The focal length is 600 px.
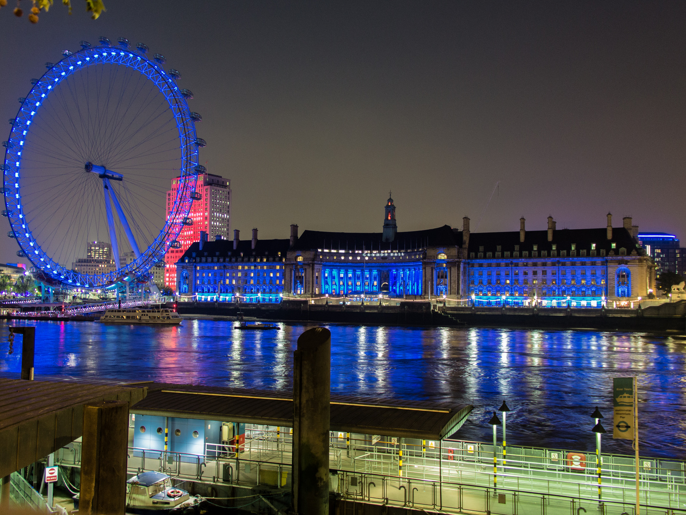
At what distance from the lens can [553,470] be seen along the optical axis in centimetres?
1903

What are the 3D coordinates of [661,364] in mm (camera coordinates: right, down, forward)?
(30453, 10221, 57433)

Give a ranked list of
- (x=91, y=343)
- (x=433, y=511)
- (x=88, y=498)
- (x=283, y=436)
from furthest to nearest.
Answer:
(x=91, y=343) > (x=283, y=436) > (x=433, y=511) > (x=88, y=498)

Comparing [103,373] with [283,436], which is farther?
[103,373]

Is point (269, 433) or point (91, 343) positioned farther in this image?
point (91, 343)

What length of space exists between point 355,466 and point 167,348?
58539 millimetres

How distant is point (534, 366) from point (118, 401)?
50.4 metres

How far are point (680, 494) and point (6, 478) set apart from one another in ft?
57.1

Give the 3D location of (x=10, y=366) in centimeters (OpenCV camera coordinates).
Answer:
(-2961, 974, 5329)

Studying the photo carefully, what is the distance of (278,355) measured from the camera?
65.3 metres

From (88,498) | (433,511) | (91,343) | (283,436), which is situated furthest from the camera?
(91,343)

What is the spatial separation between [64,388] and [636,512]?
14.9 metres

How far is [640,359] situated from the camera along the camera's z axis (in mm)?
61495

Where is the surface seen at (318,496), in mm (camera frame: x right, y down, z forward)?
(-618, 6135, 15403)

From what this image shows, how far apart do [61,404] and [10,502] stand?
269 cm

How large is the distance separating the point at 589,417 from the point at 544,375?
16.3 meters

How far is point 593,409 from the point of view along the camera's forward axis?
119ft

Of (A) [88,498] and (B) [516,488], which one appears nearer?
(A) [88,498]

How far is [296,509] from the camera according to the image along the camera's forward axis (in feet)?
50.9

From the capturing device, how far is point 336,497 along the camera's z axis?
17170mm

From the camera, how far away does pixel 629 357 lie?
62962 mm

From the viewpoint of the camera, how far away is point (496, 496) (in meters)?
17.3

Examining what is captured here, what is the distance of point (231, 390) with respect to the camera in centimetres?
2275
